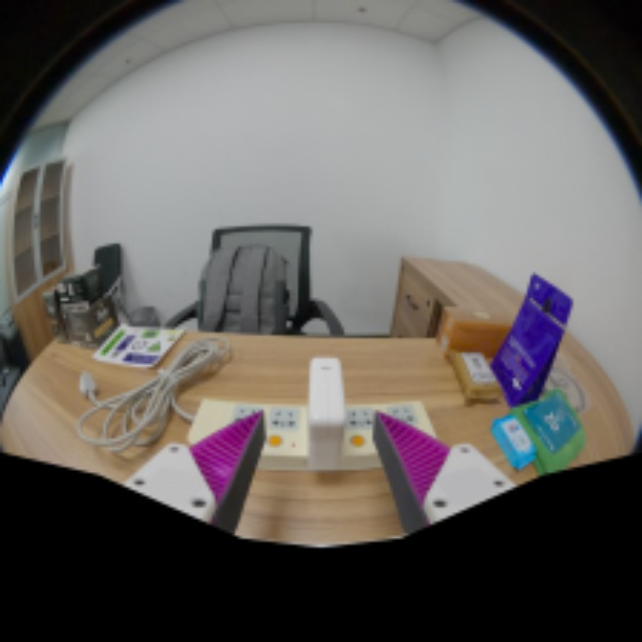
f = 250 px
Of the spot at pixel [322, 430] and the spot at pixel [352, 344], the spot at pixel [322, 430] is higher.
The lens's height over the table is 24.7 centimetres.
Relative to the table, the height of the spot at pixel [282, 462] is 1.8 centimetres.
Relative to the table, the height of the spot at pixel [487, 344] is 3.6 centimetres.
